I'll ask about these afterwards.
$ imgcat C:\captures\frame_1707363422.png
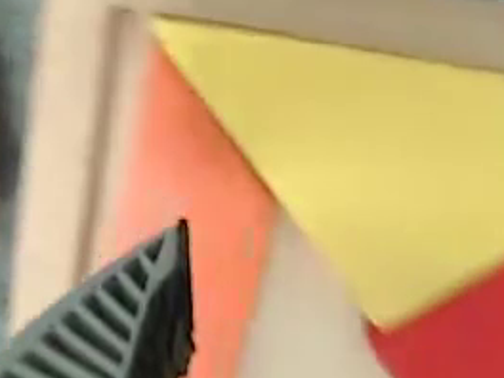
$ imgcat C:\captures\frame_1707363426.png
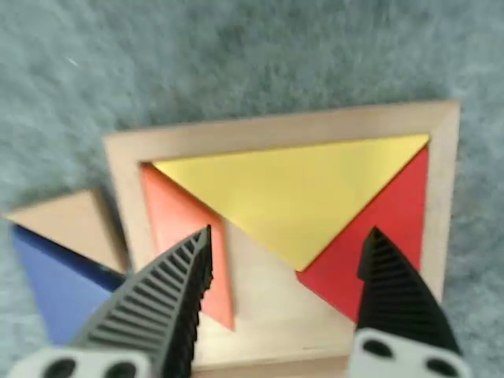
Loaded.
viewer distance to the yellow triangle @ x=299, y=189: 13 cm
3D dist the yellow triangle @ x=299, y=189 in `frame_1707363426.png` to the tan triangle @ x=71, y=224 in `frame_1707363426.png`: 9 cm
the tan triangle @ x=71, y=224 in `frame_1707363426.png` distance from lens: 13 cm
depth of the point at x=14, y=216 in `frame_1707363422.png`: 15 cm
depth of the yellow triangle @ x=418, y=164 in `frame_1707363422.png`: 14 cm
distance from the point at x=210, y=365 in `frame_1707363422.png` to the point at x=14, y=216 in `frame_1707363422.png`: 4 cm
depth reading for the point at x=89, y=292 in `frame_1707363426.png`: 14 cm
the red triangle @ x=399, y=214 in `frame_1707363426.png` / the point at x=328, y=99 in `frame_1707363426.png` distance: 5 cm
